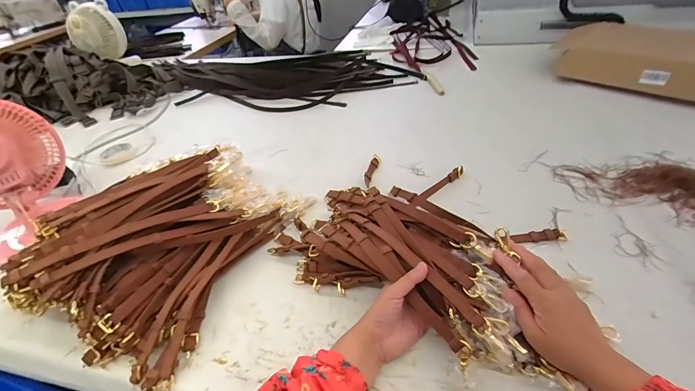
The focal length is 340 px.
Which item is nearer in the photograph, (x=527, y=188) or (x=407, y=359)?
(x=407, y=359)

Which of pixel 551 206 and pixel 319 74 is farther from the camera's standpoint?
pixel 319 74

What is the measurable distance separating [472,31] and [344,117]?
60.8 cm

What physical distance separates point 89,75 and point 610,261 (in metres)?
1.54

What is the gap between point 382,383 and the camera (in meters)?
0.41

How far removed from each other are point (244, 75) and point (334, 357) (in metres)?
0.98

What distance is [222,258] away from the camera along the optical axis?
0.57m

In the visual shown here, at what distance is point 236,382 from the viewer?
0.43 meters

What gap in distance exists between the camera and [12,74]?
1148 mm

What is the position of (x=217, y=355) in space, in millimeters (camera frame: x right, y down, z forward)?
(-179, 221, 463)

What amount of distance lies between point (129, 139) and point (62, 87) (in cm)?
42.9

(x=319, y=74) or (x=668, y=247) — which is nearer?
(x=668, y=247)

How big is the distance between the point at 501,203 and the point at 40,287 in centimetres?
73.4

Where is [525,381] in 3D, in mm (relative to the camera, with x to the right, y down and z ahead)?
(209, 219, 395)

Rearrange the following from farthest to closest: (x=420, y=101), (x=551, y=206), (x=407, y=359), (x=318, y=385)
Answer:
(x=420, y=101) > (x=551, y=206) > (x=407, y=359) > (x=318, y=385)

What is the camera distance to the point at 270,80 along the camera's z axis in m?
1.08

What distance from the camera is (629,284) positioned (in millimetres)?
459

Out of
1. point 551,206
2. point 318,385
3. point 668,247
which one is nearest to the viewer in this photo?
point 318,385

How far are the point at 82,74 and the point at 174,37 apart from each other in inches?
24.22

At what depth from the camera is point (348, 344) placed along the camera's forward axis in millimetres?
405

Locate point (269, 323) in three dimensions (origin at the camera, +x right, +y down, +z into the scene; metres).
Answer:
(-0.116, 0.190, 0.497)

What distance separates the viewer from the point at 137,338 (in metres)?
0.47

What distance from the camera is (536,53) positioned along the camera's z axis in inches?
35.57
